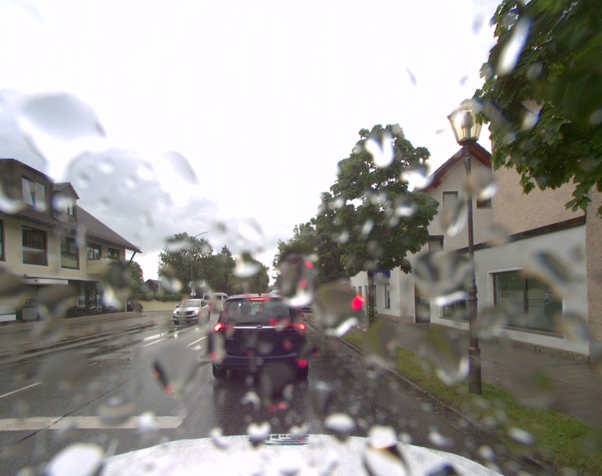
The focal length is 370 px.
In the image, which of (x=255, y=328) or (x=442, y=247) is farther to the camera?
(x=442, y=247)

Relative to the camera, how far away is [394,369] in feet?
23.6

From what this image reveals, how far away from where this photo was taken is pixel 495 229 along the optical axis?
17.4 meters

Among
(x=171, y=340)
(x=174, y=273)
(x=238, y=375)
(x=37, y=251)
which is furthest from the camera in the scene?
(x=174, y=273)

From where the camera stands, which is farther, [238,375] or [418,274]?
[418,274]

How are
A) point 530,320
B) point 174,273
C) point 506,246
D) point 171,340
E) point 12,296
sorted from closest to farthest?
1. point 530,320
2. point 506,246
3. point 171,340
4. point 12,296
5. point 174,273

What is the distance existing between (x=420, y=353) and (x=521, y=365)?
7.26 ft

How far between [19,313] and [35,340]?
6.91 meters

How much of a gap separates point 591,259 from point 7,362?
14434mm

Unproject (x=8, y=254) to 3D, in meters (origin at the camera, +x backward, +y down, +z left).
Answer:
(-18.75, 0.86, 15.79)

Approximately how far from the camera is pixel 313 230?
24.5 m

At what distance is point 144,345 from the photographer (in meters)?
11.7

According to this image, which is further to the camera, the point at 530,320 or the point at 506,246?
the point at 506,246

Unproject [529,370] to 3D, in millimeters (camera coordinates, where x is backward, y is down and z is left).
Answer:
(-6968, 2481, -4275)

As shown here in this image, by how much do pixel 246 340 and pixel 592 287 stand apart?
6911mm

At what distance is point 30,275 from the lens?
20.2 meters

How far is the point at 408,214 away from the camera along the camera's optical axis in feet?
36.6

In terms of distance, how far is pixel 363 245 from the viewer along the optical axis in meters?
10.7

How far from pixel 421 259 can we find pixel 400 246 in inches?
396

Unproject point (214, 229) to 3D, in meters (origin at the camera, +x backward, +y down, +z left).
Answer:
(-48.60, -0.97, 11.60)

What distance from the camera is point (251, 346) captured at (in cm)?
612

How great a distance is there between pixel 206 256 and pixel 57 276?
3052 cm

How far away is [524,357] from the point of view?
8202mm
